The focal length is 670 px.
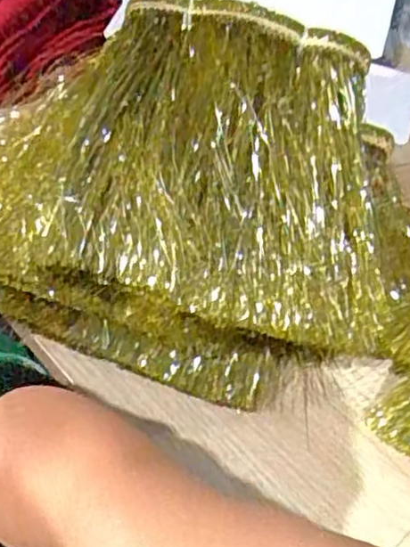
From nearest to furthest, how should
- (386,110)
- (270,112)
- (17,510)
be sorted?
(17,510)
(270,112)
(386,110)

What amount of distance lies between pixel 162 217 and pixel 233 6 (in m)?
0.141

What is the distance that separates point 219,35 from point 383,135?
135 mm

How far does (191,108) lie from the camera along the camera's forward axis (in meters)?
0.381

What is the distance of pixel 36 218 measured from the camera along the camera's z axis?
1.196ft

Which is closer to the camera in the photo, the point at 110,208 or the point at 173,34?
the point at 110,208

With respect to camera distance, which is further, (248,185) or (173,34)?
(173,34)

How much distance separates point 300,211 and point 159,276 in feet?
0.283

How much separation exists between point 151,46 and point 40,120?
3.25 inches

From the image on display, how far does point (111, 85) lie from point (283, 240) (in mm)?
136

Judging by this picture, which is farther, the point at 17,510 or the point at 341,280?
the point at 341,280

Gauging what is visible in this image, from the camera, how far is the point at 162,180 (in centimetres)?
36.2

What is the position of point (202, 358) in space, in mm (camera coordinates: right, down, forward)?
(-1, 47, 361)

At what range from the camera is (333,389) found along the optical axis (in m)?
0.362

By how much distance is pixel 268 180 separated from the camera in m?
0.371

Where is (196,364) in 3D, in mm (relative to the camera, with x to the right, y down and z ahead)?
(-5, 50, 361)

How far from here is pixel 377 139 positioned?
18.07 inches

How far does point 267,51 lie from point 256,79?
0.020 metres

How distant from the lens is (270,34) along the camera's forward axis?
404 mm

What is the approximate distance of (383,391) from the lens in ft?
1.168

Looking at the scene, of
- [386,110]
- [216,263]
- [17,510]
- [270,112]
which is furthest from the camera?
[386,110]

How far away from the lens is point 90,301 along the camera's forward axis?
1.197ft

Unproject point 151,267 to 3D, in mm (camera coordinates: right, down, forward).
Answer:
(-28, -3, 347)
